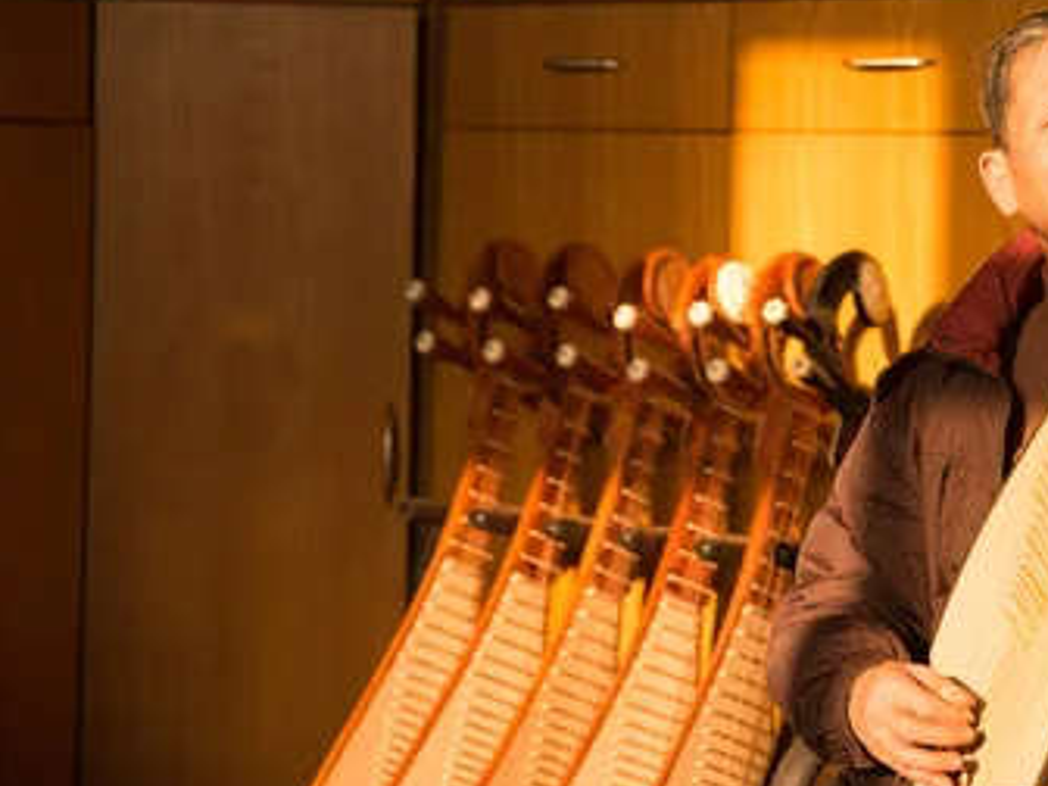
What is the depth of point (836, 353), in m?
2.791
